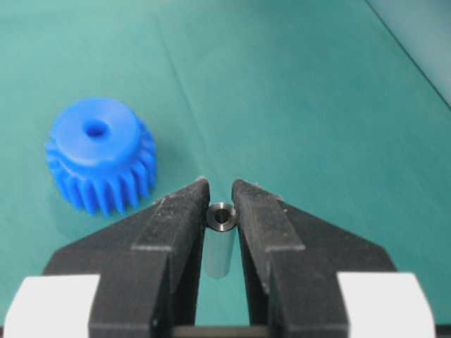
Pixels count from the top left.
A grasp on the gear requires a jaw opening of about 6.2 centimetres.
